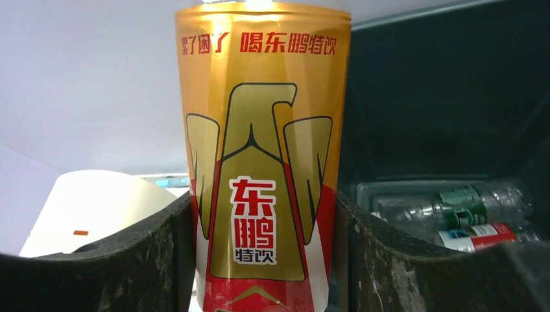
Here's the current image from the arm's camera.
3D distance between the spot at column 475, row 184 and the spot at column 497, row 97 - 21.2 centimetres
Euclidean distance the spot at column 138, row 71 to the spot at column 139, row 257 - 39.4 centimetres
camera range gap the spot at column 497, row 97 over the spot at column 255, row 85 - 24.1 centimetres
